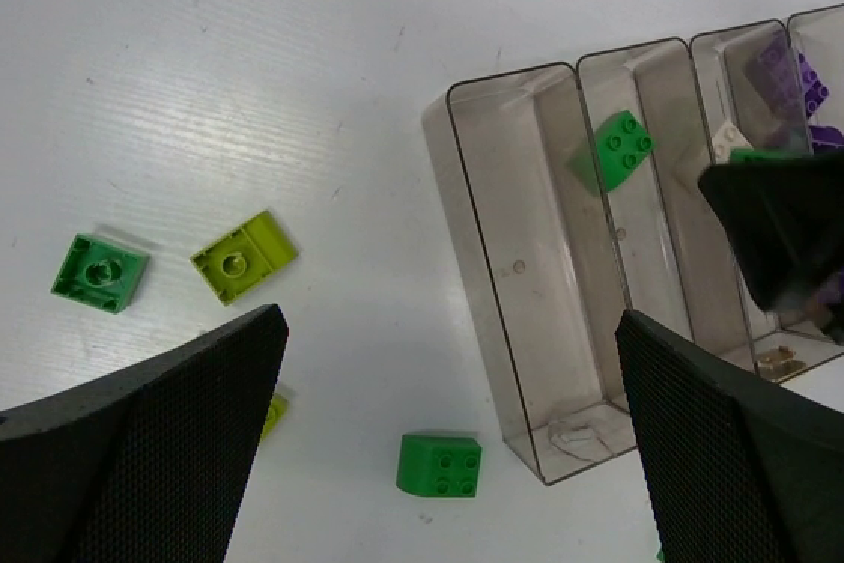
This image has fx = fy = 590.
Question: i need the depth for the green brick seen at (440, 464)
(in cm)
Answer: 35.0 cm

Question: What would you say the width of the green brick seen at (440, 464) is, in cm?
Answer: 4.9 cm

